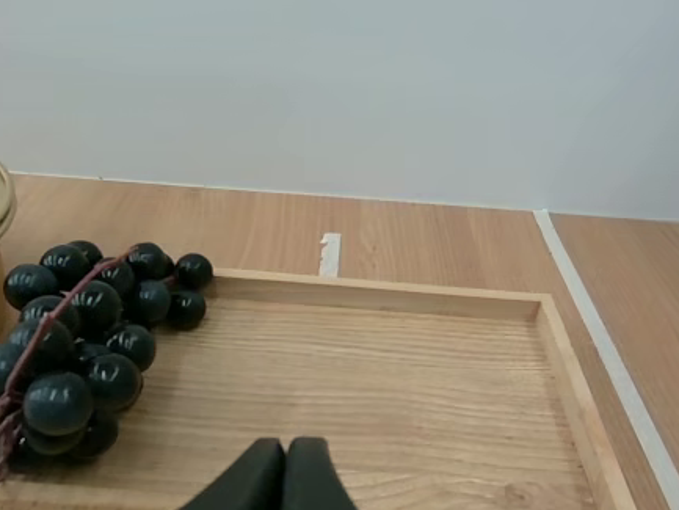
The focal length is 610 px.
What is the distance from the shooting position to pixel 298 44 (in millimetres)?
432

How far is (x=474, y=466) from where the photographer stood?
0.846ft

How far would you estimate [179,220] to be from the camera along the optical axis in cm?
44.4

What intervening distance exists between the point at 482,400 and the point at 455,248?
0.159m

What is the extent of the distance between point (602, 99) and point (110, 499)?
407 millimetres

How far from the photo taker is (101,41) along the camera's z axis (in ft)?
1.435

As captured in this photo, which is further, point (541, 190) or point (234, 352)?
point (541, 190)

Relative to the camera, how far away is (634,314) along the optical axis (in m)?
0.375

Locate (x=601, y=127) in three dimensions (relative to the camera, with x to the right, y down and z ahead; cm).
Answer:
(19.5, -9.4, 45.2)

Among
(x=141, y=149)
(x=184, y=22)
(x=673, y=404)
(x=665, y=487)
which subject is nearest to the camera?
(x=665, y=487)

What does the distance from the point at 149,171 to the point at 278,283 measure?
200 mm

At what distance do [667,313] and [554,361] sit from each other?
0.395 ft

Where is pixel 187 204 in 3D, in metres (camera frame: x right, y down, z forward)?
(-0.114, -0.037, 0.466)

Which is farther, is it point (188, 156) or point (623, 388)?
point (188, 156)

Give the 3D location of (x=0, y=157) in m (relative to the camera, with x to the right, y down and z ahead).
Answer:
(-0.265, -0.075, 0.487)

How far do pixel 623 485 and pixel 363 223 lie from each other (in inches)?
10.56

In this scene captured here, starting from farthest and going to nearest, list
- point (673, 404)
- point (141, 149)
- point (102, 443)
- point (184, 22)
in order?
point (141, 149)
point (184, 22)
point (673, 404)
point (102, 443)

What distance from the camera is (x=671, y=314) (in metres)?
0.378

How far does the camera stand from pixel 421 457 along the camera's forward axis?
0.856 feet

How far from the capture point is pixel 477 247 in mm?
435

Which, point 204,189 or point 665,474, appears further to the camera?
point 204,189

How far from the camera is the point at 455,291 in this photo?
34.5 cm

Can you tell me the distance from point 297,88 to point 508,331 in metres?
0.233
